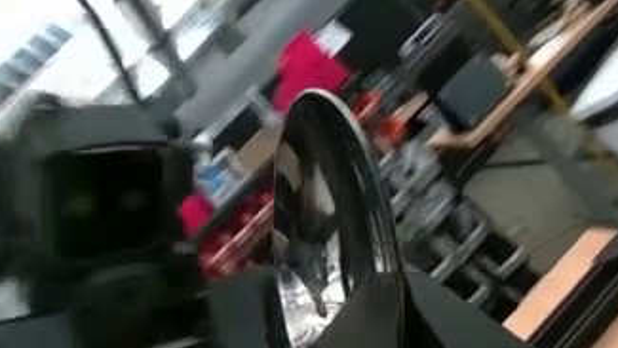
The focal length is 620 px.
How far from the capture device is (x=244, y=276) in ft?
0.709

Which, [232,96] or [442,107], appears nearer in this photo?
[442,107]

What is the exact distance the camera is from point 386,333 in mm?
78

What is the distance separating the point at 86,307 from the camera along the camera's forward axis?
8.30 inches

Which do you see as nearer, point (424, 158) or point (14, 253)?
point (14, 253)

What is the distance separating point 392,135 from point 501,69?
0.496 m

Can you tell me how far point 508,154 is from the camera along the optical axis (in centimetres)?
445.4

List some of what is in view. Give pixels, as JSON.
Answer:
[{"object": "metal spoon", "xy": [326, 208]}]

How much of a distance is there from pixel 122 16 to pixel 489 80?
2.012 meters

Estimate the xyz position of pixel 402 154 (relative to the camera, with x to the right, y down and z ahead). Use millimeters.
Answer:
(343, -67, 2231)

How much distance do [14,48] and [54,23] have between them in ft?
0.957

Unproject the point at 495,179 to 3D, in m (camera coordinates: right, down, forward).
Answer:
(1.304, 0.042, 4.226)

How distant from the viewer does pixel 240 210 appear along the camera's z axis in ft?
7.407

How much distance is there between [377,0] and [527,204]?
2.211 m

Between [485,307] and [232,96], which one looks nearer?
[485,307]

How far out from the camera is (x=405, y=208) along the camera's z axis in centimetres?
222.6

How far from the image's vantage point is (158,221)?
231 mm

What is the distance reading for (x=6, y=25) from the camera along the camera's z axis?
3849mm
